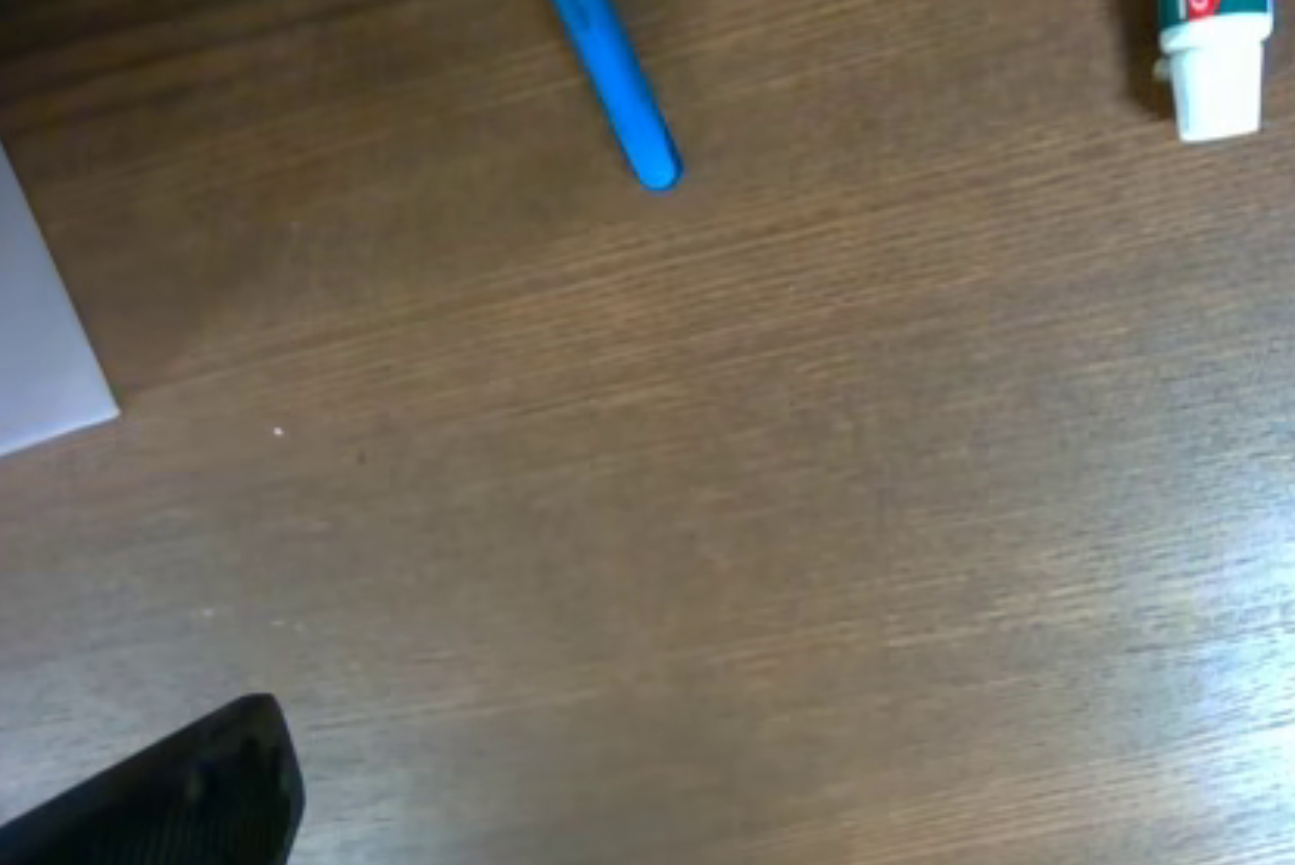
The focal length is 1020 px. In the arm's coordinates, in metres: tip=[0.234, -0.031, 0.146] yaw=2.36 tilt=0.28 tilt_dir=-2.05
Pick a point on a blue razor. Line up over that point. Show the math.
Blue razor: pixel (613, 73)
Going straight down, the gripper lands at: (838, 422)
Offset right in the image ~ -0.051 m
Offset up in the image ~ 0.082 m
Image right, in the arm's axes = (cos(yaw), sin(yaw)) = (cos(2.36), sin(2.36)) = (-0.710, 0.704)
Image up, in the arm's axes = (-sin(yaw), cos(yaw)) = (-0.704, -0.710)
Move = offset right * image right + offset up * image up = -0.051 * (-0.710, 0.704) + 0.082 * (-0.704, -0.710) = (-0.022, -0.094) m
Target = tip + move = (0.234, -0.031) + (-0.022, -0.094) = (0.212, -0.125) m
Distance to move = sqrt((-0.022)**2 + (-0.094)**2) = 0.097 m
Already lined up (within 0.02 m)? 0.097 >= 0.02, so no
